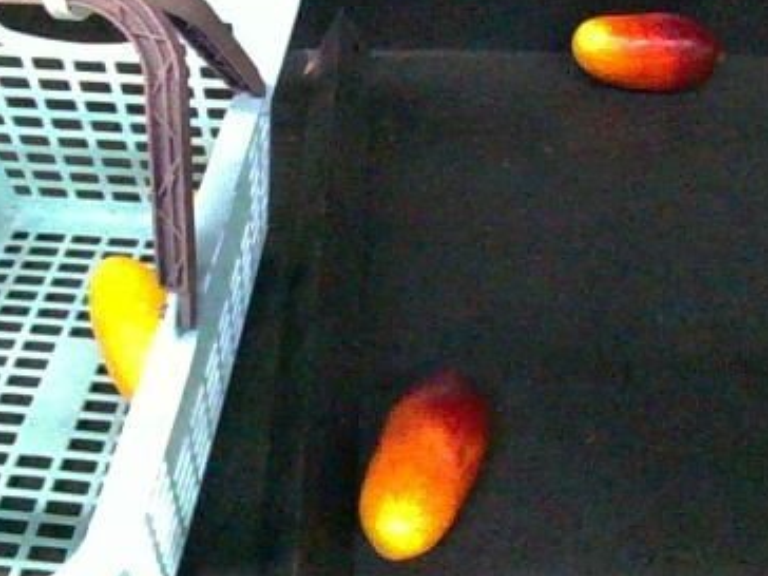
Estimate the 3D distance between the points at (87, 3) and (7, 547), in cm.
33.2
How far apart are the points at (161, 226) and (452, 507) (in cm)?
23.4
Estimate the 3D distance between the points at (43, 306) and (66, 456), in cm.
12.0
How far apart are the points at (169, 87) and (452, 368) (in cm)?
27.3
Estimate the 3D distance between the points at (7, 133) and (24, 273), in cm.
10.1
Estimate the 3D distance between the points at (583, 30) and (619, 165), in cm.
15.0
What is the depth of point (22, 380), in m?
0.549
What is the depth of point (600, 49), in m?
0.681
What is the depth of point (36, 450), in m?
0.518
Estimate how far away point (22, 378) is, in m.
0.551
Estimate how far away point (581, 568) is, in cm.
47.8
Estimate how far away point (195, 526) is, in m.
0.466
